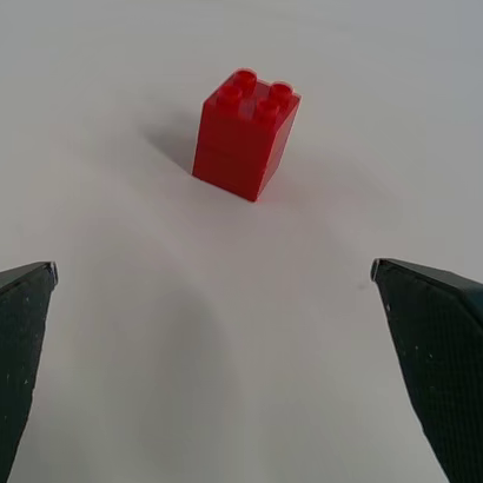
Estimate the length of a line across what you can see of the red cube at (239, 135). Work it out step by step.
Physical size ~ 4.7 cm
Edge pixels: (219, 187), (262, 80)
Apparent size = sqrt((262 - 219)**2 + (187 - 80)**2) = 115 px
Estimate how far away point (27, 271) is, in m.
0.092
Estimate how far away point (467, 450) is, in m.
0.069
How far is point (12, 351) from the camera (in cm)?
7.8
